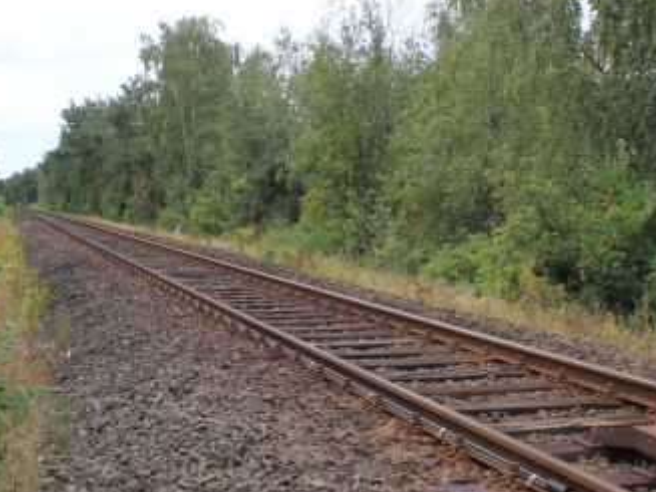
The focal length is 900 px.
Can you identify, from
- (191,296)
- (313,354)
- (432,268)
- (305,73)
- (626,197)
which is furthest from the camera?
(305,73)

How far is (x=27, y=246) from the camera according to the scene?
107 feet

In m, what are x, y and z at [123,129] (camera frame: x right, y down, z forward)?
(-15.50, -8.81, 66.77)

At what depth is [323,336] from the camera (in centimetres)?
1003

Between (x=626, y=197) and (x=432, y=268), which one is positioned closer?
(x=626, y=197)

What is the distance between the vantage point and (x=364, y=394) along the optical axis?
7268 mm

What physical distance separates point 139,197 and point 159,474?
5761cm

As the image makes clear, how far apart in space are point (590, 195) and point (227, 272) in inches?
319

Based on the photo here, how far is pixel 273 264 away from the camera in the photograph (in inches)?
884

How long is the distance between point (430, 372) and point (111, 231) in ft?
111

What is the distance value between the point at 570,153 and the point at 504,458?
16070 mm

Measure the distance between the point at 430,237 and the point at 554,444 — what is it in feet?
65.7

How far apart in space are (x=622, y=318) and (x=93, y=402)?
35.4 ft

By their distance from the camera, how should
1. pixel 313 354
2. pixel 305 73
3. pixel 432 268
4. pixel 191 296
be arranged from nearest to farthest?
pixel 313 354 → pixel 191 296 → pixel 432 268 → pixel 305 73

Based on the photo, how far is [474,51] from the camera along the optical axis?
2335 centimetres

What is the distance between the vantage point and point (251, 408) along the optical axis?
720 centimetres

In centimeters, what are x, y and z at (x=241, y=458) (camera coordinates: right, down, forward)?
(-57, 138, 595)

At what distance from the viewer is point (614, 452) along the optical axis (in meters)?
5.63

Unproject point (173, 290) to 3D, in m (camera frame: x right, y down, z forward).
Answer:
(-2.57, 0.72, 14.89)

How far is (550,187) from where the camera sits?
63.4 ft

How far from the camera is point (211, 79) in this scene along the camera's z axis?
177ft

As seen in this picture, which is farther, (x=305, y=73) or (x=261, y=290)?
(x=305, y=73)

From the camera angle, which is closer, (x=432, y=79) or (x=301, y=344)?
(x=301, y=344)
